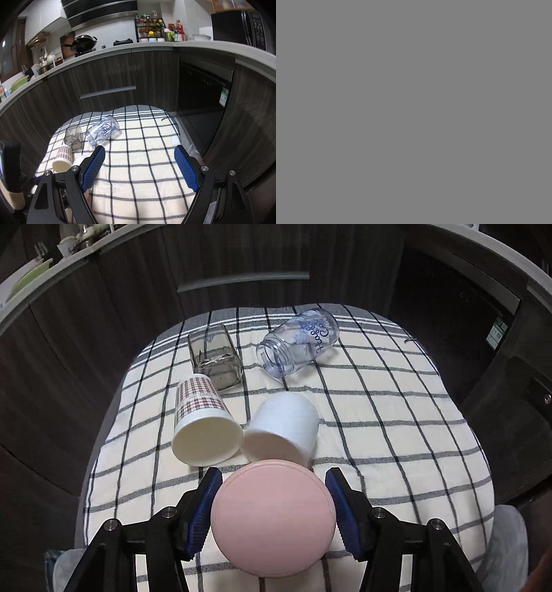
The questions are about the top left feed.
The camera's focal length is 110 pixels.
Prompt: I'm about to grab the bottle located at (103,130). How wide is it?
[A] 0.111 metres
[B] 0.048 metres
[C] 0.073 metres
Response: [C] 0.073 metres

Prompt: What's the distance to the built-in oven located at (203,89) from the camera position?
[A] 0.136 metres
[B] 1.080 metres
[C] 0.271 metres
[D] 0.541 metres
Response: [D] 0.541 metres

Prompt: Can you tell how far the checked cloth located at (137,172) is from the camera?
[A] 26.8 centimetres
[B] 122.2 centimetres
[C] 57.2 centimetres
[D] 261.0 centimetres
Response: [A] 26.8 centimetres

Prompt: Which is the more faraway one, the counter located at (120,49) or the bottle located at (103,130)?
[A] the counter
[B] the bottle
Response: [A] the counter

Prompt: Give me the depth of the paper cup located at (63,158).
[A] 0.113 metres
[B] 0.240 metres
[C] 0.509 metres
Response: [B] 0.240 metres

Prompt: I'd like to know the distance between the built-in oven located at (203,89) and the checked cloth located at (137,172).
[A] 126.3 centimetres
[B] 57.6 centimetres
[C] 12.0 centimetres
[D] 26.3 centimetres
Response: [B] 57.6 centimetres

